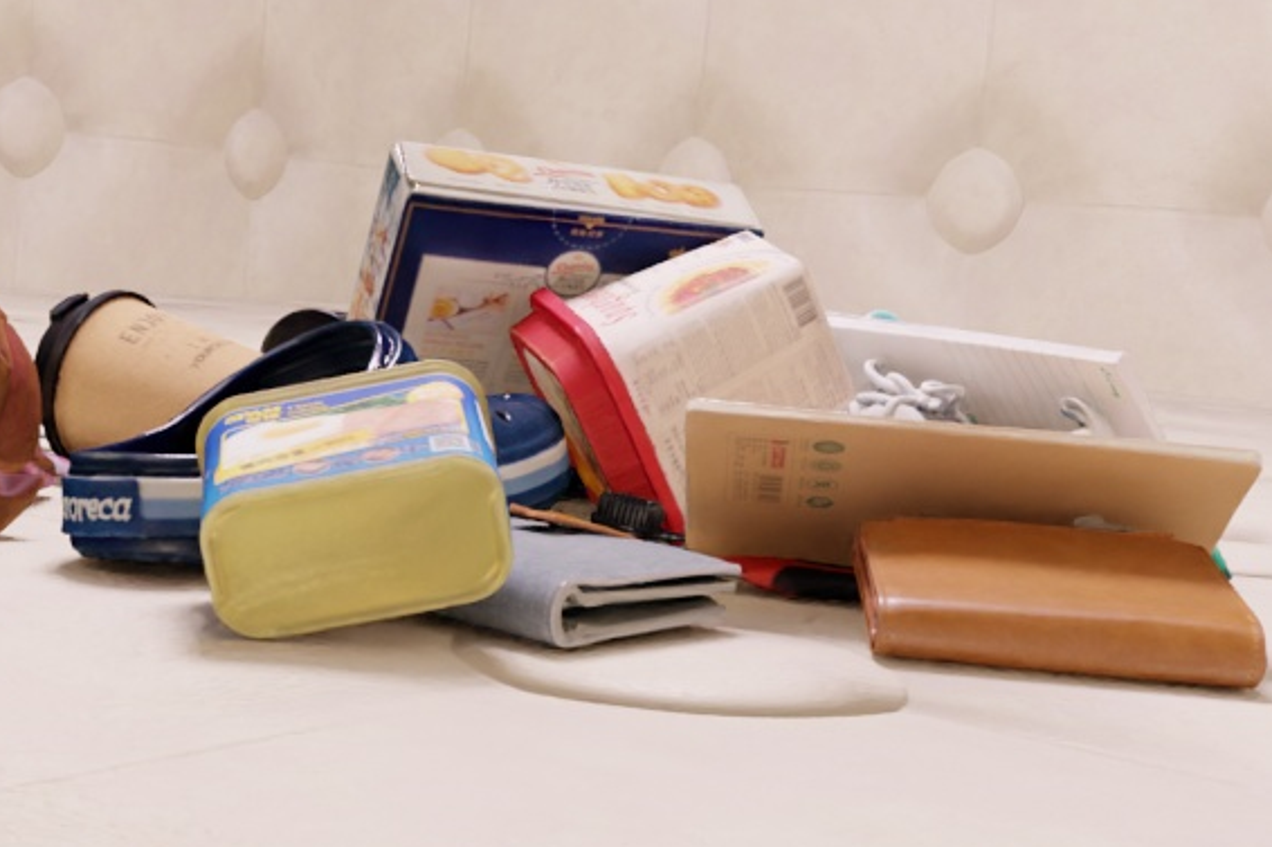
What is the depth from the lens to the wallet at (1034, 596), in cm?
74.0
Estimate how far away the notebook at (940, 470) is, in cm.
81.1
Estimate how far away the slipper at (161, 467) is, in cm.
83.9
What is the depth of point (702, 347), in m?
0.889
